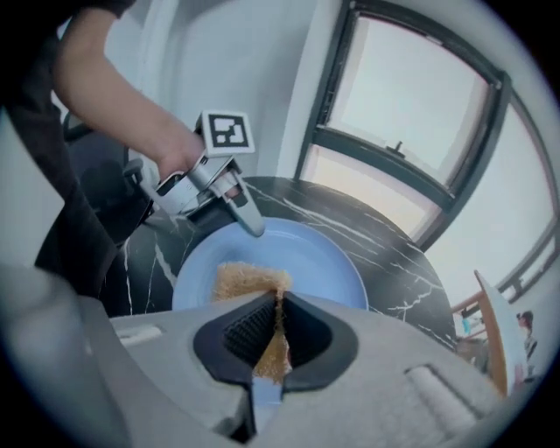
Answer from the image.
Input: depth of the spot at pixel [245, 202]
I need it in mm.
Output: Roughly 185 mm from the viewpoint.
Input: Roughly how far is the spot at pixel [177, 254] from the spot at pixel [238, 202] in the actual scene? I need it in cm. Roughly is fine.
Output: Roughly 14 cm.
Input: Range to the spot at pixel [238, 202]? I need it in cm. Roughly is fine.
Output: I'd estimate 18 cm.
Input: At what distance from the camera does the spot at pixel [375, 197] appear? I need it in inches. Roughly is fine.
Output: Close to 27 in.
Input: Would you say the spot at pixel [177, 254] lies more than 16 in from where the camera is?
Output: Nope
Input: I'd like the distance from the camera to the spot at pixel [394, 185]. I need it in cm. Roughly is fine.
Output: About 60 cm.
